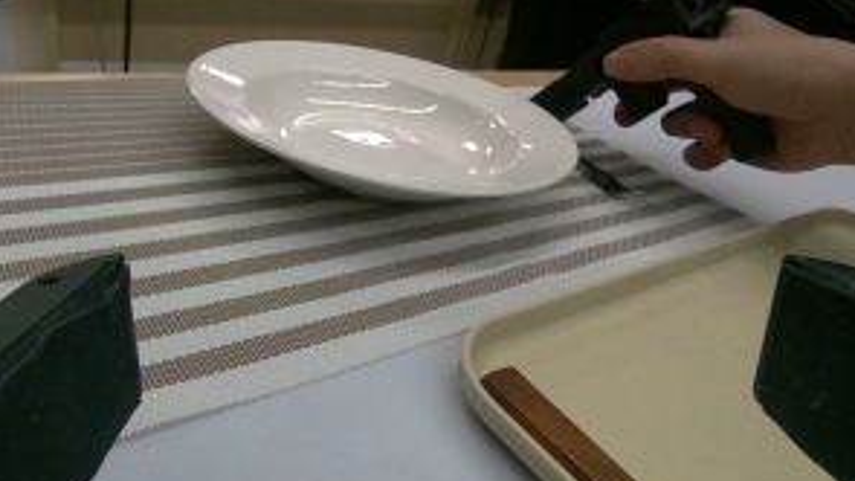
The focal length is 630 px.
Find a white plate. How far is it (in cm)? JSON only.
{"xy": [386, 123], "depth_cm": 40.0}
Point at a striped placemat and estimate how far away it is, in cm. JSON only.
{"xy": [299, 276], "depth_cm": 25.1}
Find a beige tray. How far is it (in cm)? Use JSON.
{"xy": [639, 349], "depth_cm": 25.1}
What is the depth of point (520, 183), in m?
0.296
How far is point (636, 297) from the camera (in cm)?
28.3
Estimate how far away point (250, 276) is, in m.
0.244
